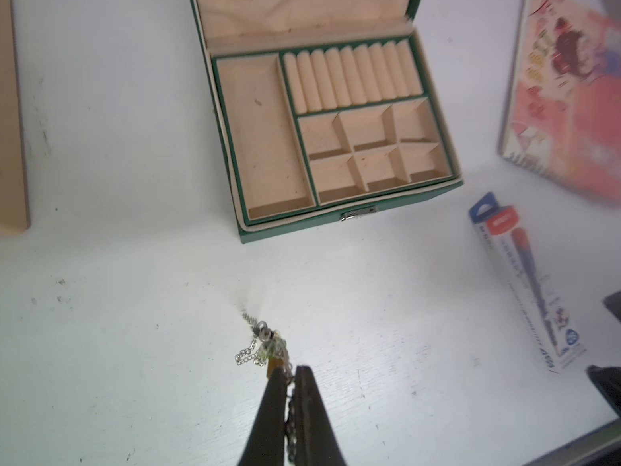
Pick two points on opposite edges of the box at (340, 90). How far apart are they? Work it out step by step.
Real span ≈ 22.5 cm
Opposite edges: (216, 117), (429, 72)
Span in the image = sqrt((429 - 216)^2 + (117 - 72)^2) = 218 px
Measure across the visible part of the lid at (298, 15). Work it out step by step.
Real span ≈ 22.1 cm
Opposite edges: (200, 15), (413, 15)
Span in the image = 413 - 200 = 213 px
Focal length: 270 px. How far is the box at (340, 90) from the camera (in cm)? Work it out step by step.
Distance = focal length * real span / span in the image = 270 * 22.5 / 218 = 27.9 cm
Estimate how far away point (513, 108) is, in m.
0.359
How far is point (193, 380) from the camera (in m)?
0.262
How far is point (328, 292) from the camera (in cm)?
29.4
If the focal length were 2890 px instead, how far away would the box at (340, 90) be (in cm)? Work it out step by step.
Distance = focal length * real span / span in the image = 2890 * 22.5 / 218 = 298.3 cm
